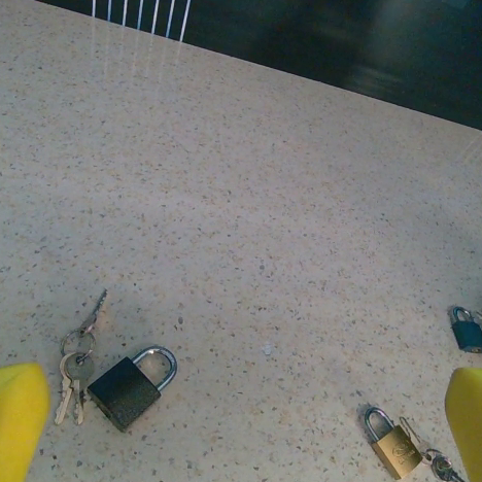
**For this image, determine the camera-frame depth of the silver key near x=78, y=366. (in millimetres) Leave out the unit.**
235

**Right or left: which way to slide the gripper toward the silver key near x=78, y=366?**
left

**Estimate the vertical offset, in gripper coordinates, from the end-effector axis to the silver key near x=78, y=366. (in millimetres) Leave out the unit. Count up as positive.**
-99

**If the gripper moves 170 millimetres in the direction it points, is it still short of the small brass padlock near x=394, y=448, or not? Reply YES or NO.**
NO

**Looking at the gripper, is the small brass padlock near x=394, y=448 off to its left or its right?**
right

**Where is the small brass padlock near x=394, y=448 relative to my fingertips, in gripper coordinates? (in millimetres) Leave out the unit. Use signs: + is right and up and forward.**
97, -162, 102

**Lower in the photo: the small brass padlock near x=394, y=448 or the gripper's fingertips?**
the small brass padlock near x=394, y=448

